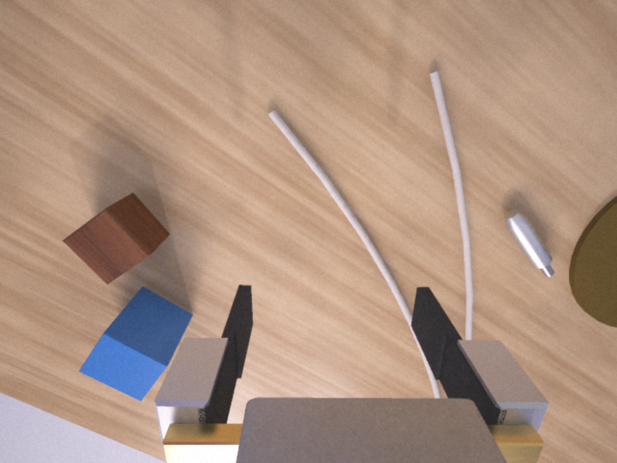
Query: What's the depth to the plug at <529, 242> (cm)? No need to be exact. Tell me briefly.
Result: From where the picture was taken, the plug at <529, 242> is about 19 cm away.
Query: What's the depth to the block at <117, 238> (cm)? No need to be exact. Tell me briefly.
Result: From where the picture was taken, the block at <117, 238> is about 16 cm away.
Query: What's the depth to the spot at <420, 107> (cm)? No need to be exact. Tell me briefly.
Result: From where the picture was taken, the spot at <420, 107> is about 17 cm away.
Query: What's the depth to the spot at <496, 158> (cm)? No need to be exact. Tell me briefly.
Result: From where the picture was taken, the spot at <496, 158> is about 18 cm away.
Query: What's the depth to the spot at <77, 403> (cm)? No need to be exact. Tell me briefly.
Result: From where the picture was taken, the spot at <77, 403> is about 24 cm away.
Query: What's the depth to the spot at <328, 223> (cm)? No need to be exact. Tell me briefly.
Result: From where the picture was taken, the spot at <328, 223> is about 19 cm away.
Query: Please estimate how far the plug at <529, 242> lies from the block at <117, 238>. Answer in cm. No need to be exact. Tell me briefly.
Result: Going straight from the plug at <529, 242> to the block at <117, 238> covers 21 cm.
